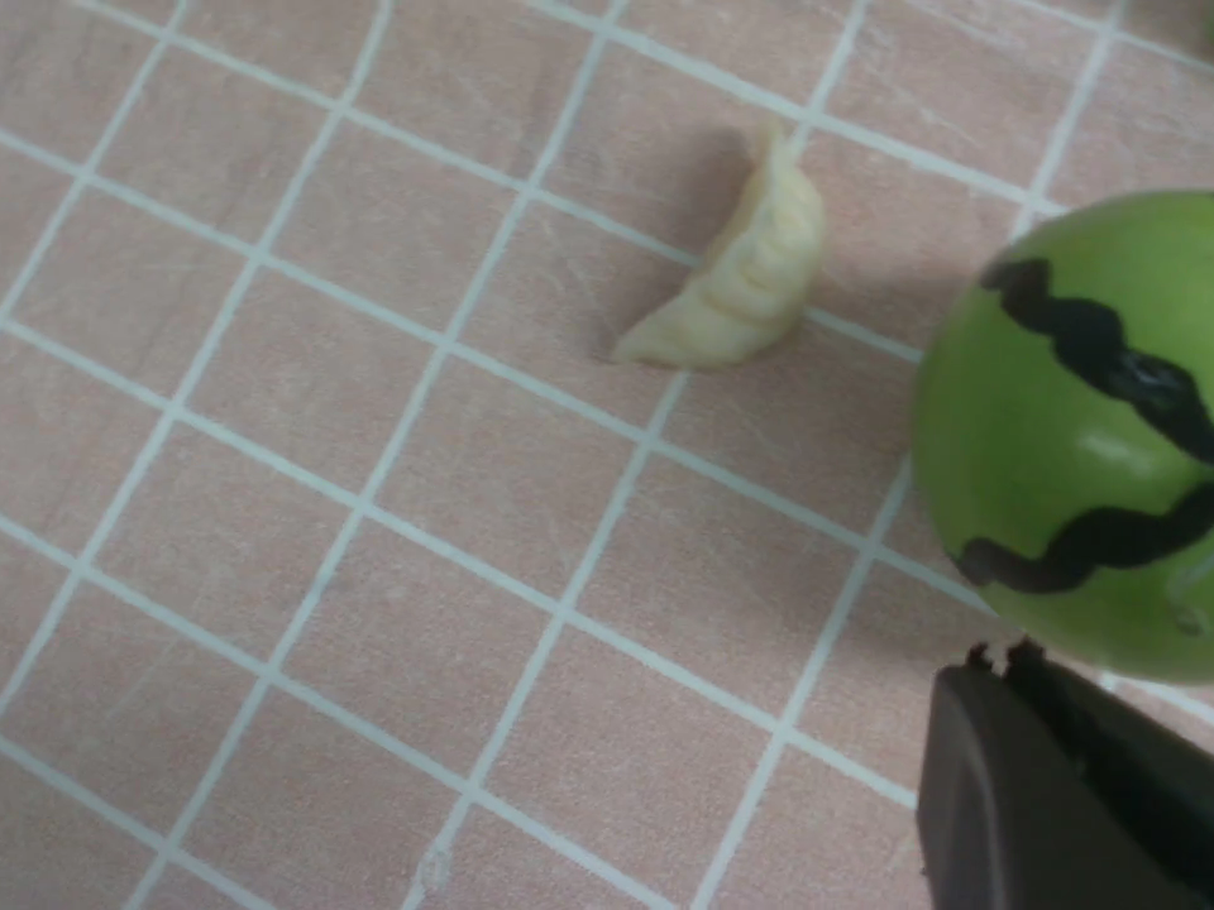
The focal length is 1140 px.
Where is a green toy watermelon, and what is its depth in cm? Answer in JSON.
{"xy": [1123, 421], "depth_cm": 15.5}
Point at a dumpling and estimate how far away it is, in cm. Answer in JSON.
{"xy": [723, 320], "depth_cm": 22.2}
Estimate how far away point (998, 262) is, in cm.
18.2
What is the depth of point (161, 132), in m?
0.267
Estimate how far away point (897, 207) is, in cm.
23.9
